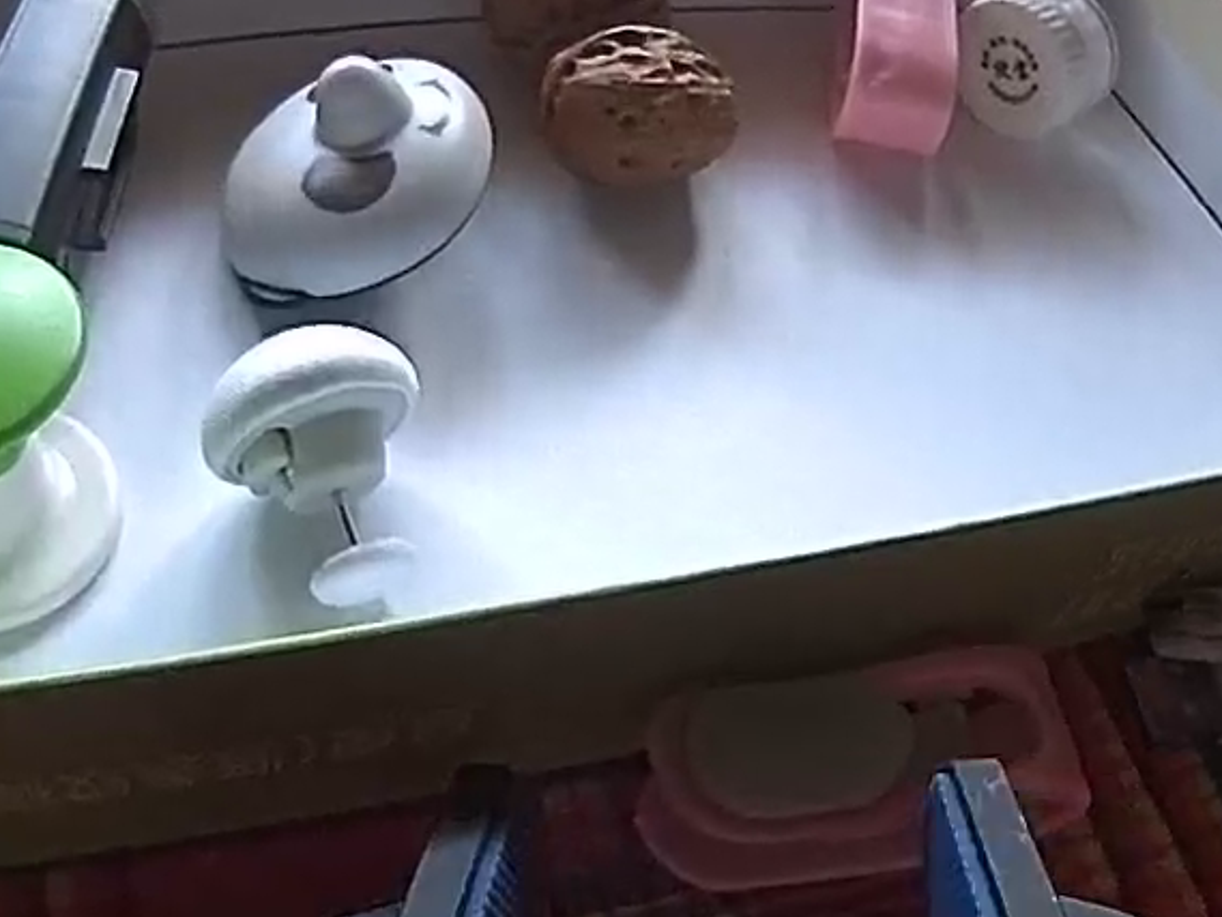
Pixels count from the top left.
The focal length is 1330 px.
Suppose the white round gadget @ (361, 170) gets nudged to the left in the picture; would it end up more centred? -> no
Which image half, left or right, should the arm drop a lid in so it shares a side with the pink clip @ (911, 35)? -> right
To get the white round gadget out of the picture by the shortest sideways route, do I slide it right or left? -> left
